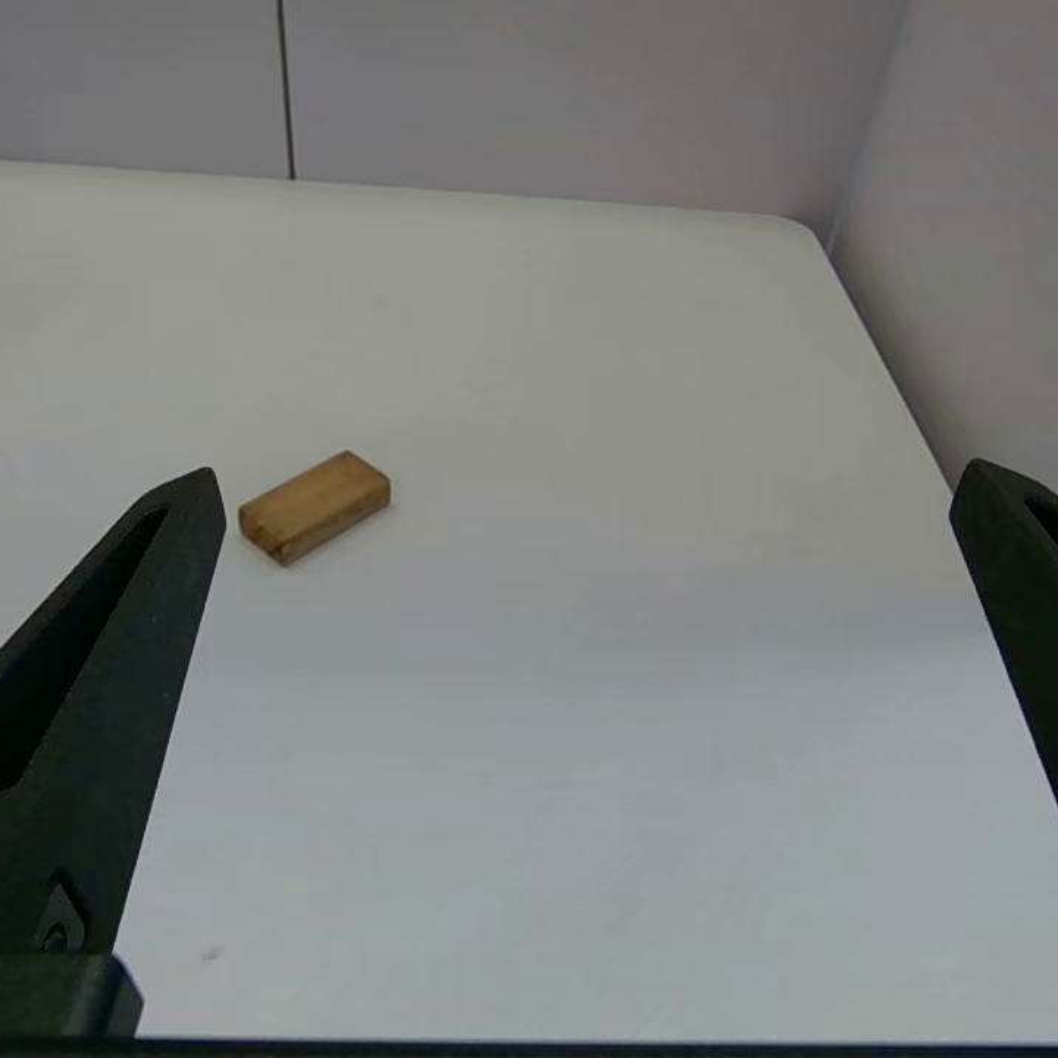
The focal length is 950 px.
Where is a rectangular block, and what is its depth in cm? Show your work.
Pixel: (309, 509)
Opposite edges: (251, 542), (381, 472)
Size in pixels = √((381 − 251)² + (542 − 472)²) = 148 px
Actual size ≈ 6.3 cm
Distance = focal length × actual size ÷ size in pixels = 950 × 6.3 ÷ 148 = 40.4 cm
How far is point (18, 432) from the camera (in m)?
0.441
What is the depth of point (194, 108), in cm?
63.9
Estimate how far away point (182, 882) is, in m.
0.276
